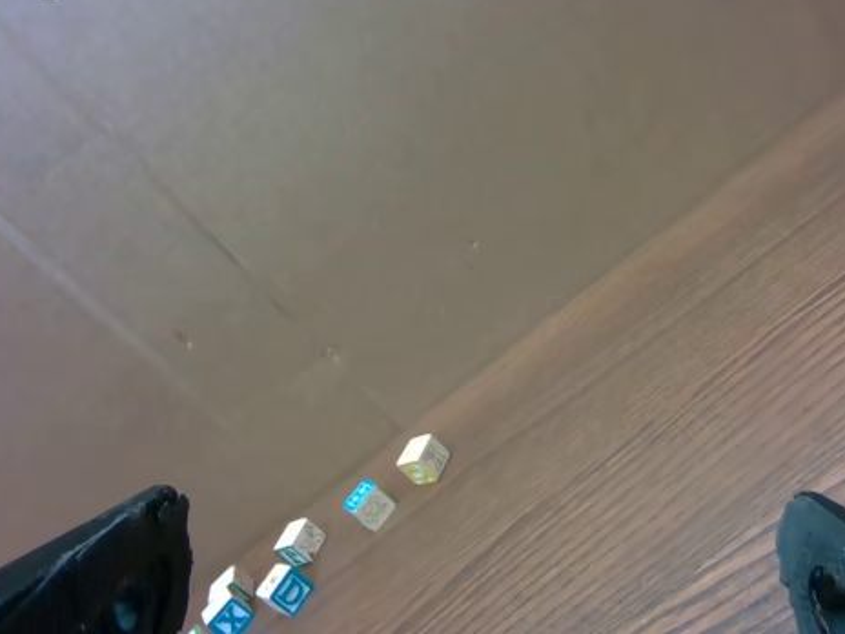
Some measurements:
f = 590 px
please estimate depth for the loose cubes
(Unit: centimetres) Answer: 51.5 cm.
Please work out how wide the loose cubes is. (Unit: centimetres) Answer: 4.2 cm.
